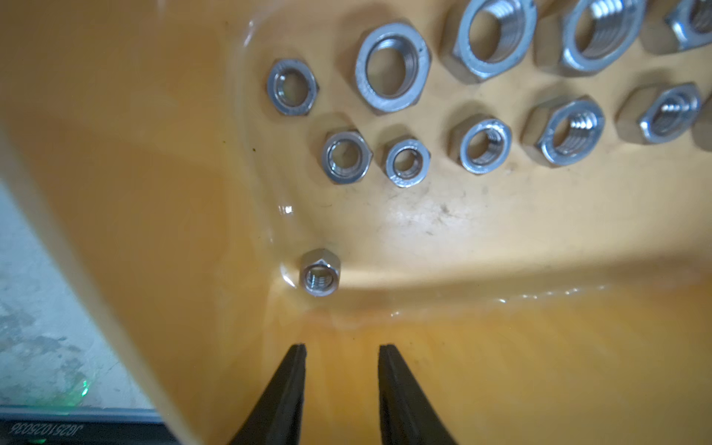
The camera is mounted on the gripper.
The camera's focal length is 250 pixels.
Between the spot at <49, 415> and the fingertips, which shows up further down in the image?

the spot at <49, 415>

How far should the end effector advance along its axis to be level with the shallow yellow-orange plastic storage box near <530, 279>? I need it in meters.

about 0.048 meters

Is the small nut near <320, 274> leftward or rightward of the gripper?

left

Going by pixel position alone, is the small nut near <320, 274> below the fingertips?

no

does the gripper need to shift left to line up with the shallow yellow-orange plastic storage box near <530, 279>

no

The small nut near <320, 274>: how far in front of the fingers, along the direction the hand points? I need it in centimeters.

about 4.1 centimeters

